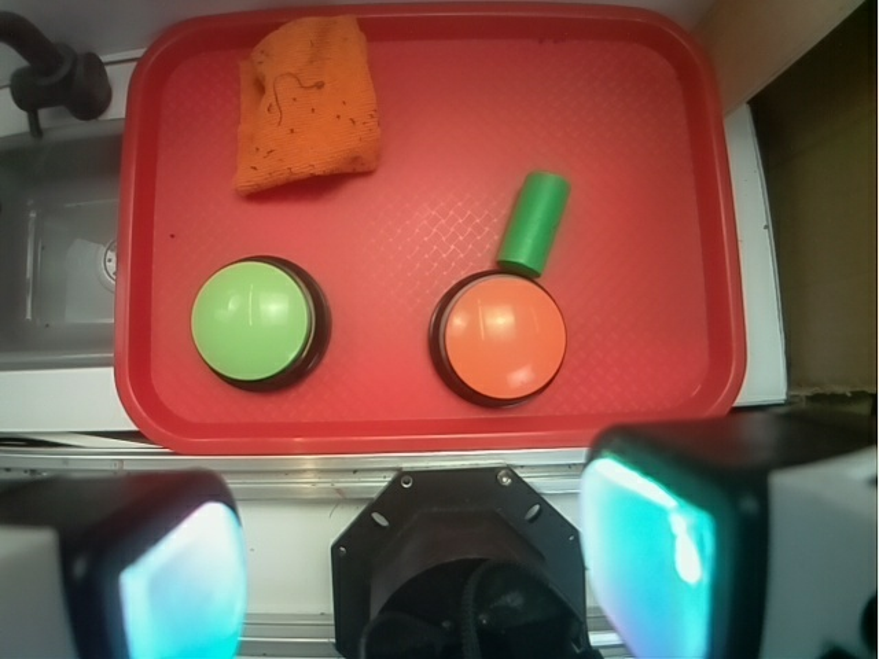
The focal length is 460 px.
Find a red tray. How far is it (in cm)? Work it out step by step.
Pixel: (646, 151)
Opposite edges: (120, 236), (733, 219)
Size in the image = √((733 - 120)² + (236 - 219)²) = 613 px
True size ≈ 41.4 cm
Distance = focal length × true size / size in the image = 460 × 41.4 / 613 = 31.1 cm
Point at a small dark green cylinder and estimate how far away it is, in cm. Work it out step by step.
Pixel: (533, 223)
Opposite edges: (517, 270), (551, 173)
Size in the image = √((551 - 517)² + (270 - 173)²) = 103 px
True size ≈ 6.5 cm
Distance = focal length × true size / size in the image = 460 × 6.5 / 103 = 29.0 cm
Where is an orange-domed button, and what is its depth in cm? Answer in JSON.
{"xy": [501, 335], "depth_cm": 26.9}
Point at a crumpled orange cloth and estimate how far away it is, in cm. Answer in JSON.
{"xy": [305, 105], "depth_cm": 27.2}
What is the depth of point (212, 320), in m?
0.27
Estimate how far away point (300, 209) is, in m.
0.30
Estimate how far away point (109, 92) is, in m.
0.31
